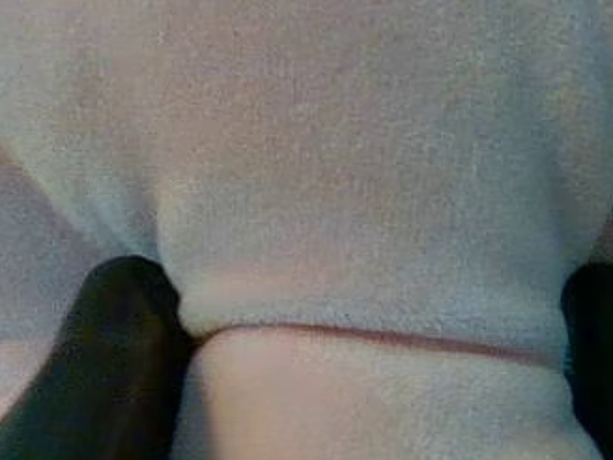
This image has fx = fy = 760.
- the surface at [499, 154] distance from lens (centimetres): 7
- the surface at [42, 234] distance from lens (centimetres): 9
- the surface at [251, 51] distance from lens (centimetres): 7
- the surface at [329, 382] distance from lens (centimetres): 7
- the surface at [600, 287] distance from lens (centimetres): 8
- the surface at [217, 292] distance from lens (centimetres): 8
- the surface at [128, 301] camera depth (centimetres): 8
